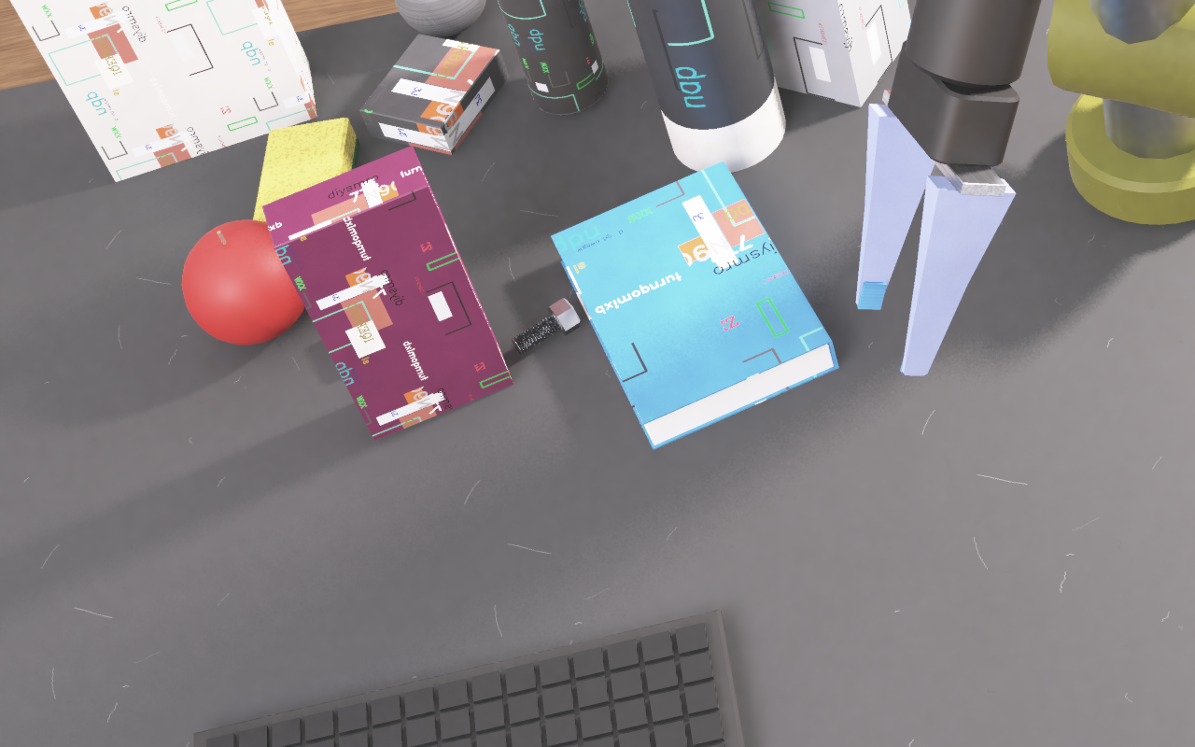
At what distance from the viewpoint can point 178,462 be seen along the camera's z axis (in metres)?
1.38

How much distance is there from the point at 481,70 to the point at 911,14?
0.959ft

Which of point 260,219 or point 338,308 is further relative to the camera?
point 260,219

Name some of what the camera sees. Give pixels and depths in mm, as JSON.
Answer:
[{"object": "box", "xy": [434, 93], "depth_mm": 1504}]

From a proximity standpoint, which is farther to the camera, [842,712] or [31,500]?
[31,500]

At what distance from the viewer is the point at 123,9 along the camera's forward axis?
146.4cm

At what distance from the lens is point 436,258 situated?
1.26 metres

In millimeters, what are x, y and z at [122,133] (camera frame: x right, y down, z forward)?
(-330, -167, 1538)

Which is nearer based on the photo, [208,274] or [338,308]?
[338,308]

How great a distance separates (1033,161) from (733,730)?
1.424ft

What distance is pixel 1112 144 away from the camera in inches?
51.50

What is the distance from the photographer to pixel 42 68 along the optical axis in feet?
10.38

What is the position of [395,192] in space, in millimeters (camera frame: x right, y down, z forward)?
(-112, -100, 1225)

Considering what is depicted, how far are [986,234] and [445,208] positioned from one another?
549 mm

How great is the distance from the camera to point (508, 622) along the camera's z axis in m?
1.24

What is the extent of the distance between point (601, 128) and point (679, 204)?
0.13 m

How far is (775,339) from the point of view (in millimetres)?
1289

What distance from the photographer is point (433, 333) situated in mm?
1302
